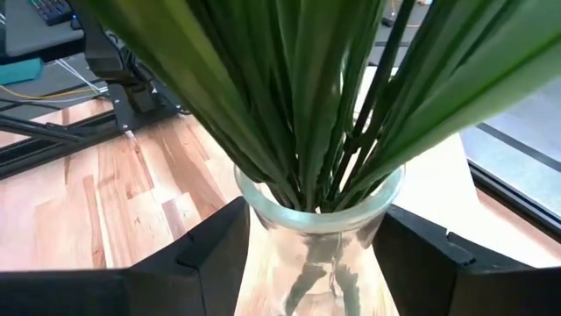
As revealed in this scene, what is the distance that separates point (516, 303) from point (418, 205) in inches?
7.76

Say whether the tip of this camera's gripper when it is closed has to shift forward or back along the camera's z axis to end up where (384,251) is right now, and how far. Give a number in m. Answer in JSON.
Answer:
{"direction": "back", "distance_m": 0.019}

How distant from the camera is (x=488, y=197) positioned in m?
0.402

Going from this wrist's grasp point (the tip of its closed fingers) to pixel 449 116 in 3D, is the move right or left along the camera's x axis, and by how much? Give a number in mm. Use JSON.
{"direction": "right", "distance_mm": 22}

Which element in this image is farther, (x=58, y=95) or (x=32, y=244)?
(x=58, y=95)

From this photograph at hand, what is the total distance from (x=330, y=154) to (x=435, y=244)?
3.3 centimetres

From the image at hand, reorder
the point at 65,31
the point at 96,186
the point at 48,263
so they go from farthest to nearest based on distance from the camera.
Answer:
the point at 65,31 → the point at 96,186 → the point at 48,263

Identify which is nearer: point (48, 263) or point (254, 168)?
point (254, 168)

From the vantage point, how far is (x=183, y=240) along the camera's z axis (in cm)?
6.9

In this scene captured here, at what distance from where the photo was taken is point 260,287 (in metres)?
0.193

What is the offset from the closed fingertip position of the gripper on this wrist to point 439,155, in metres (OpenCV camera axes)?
(0.135, -0.020, 0.156)

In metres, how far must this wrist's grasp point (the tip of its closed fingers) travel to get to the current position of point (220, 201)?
0.345

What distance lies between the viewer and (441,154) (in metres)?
0.266

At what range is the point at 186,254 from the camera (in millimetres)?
62

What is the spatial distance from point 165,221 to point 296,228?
388 millimetres

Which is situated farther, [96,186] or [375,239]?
[96,186]

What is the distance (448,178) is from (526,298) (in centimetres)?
22.7

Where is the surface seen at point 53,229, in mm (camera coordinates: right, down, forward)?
(-346, 107, 415)

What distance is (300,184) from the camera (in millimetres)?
80

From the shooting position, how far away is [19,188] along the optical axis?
477 millimetres

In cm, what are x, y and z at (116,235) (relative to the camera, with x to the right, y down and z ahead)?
(-24.3, 11.2, 40.1)

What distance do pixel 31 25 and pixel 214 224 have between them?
1171 millimetres

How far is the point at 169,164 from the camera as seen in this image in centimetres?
49.4

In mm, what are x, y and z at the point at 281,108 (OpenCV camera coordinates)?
(-1, -12, 68)

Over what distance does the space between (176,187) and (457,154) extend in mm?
394

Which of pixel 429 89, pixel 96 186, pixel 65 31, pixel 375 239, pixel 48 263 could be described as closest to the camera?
pixel 429 89

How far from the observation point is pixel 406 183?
246 millimetres
